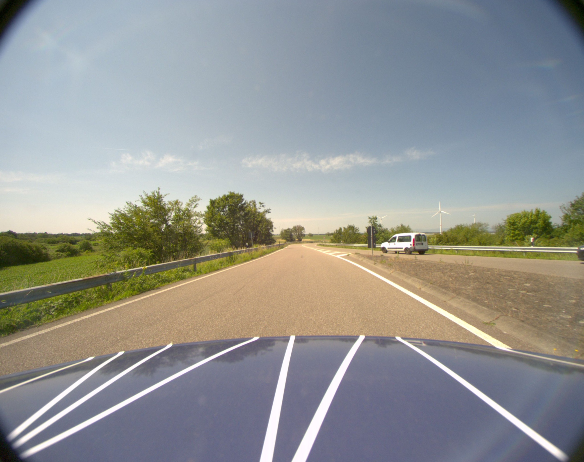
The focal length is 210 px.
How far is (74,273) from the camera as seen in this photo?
34833 millimetres

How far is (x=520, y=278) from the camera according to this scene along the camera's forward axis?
5.69 m

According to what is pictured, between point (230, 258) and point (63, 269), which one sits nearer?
point (230, 258)

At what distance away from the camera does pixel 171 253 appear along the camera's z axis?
14991mm

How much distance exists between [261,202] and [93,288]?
95.0 ft

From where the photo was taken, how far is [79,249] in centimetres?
6628

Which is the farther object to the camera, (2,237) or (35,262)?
(35,262)

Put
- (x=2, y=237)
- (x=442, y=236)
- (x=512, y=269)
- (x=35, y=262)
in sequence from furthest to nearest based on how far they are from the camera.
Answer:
(x=35, y=262), (x=2, y=237), (x=442, y=236), (x=512, y=269)

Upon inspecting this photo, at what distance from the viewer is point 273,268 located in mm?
10824

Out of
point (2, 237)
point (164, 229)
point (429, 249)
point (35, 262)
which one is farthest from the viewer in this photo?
point (35, 262)

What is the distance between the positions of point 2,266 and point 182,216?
56.6 metres

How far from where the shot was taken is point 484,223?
7801 cm

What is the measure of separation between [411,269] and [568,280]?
3.90m

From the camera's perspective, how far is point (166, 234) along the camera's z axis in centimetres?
1387

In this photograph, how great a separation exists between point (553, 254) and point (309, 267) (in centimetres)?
1584

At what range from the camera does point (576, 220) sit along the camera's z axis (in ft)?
122

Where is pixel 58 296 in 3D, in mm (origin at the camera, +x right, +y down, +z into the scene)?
(-5545, 1484, 4841)

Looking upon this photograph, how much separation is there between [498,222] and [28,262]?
135m

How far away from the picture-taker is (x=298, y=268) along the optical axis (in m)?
10.5

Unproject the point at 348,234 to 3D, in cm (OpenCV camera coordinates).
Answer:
(1265, 40, 4688)

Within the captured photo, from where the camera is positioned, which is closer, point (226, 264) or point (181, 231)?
point (226, 264)

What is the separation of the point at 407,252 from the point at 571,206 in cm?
7464

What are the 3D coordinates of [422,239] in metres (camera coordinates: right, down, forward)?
(9.53, 0.48, 15.17)
